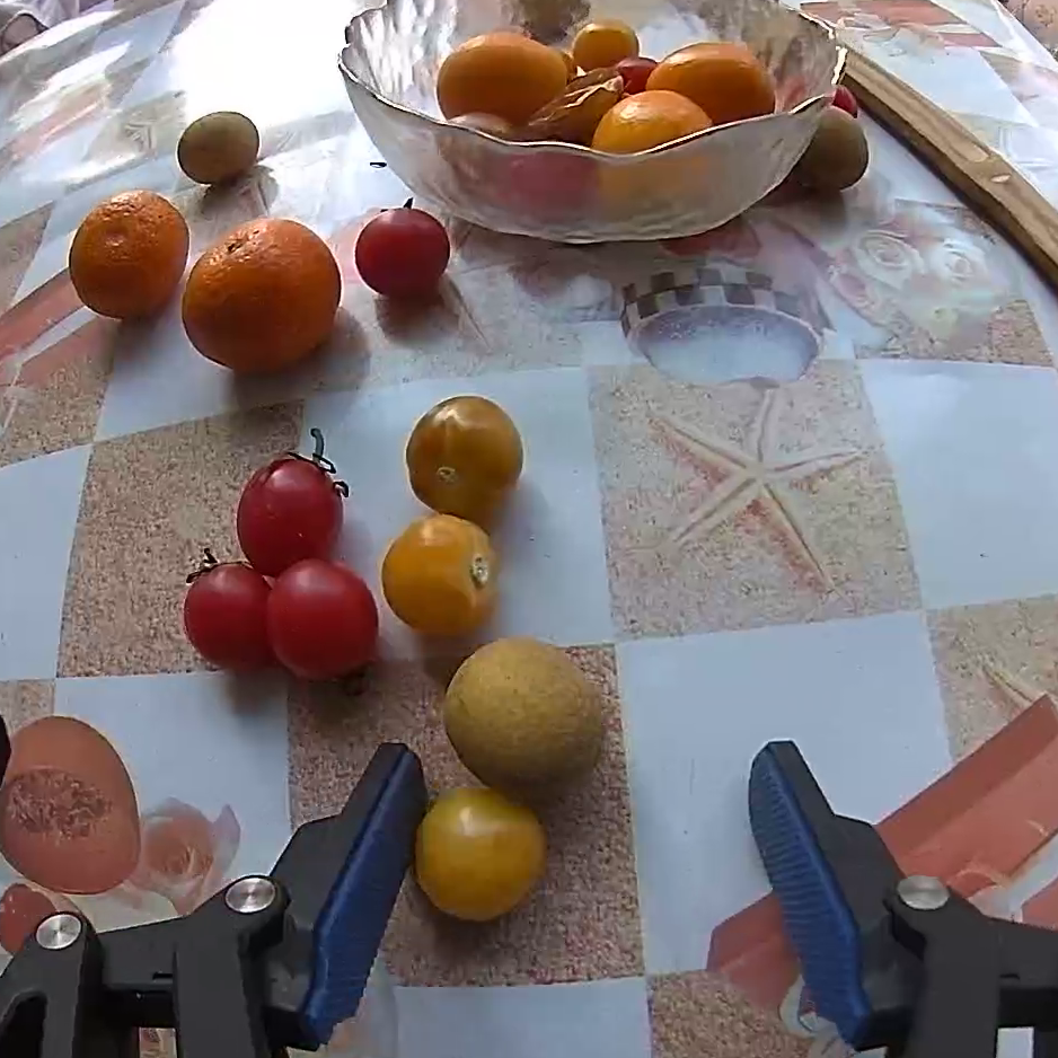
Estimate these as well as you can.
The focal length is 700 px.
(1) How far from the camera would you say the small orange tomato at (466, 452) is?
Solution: 124mm.
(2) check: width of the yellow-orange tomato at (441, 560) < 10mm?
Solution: No.
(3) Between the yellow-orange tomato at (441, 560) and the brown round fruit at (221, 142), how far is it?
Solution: 168mm.
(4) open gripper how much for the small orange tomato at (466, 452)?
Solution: 22mm.
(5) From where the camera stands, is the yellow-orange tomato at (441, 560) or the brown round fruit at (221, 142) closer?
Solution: The yellow-orange tomato.
